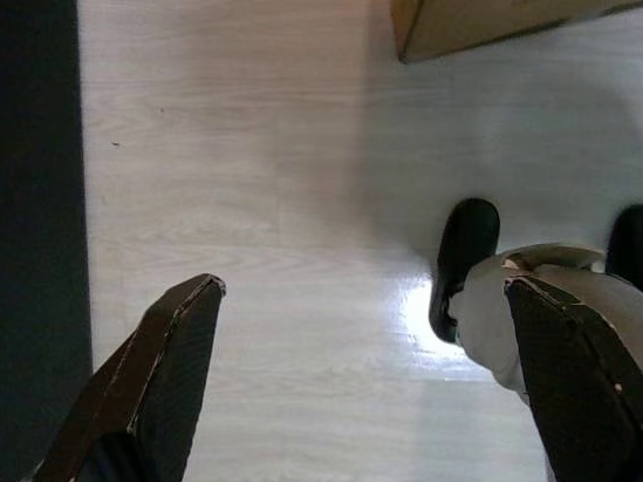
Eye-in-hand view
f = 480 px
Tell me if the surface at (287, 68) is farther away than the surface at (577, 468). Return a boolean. true
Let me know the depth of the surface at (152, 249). 69.9 centimeters
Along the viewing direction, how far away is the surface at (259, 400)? 70.7 centimeters
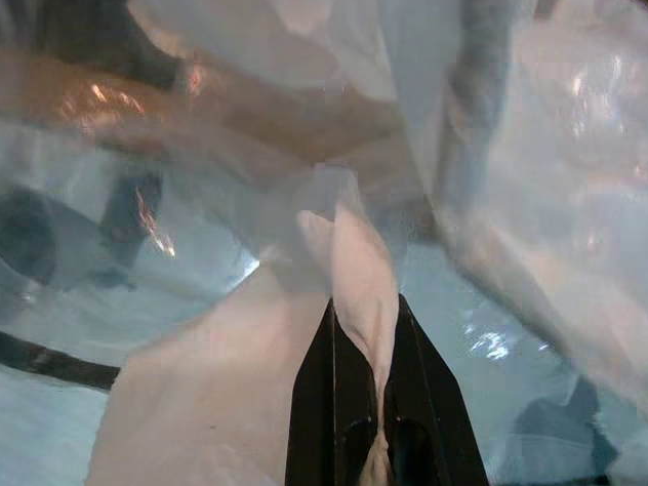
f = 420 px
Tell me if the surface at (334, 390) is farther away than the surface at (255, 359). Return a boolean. false
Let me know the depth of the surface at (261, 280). 14.2 centimeters
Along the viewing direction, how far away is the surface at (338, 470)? 6.5 centimeters
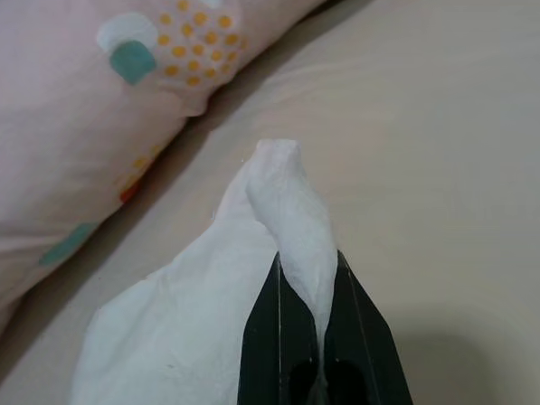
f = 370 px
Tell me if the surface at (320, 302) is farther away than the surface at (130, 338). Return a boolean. false
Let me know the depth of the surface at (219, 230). 14.8 centimeters
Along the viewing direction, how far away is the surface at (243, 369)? 6.6 centimeters
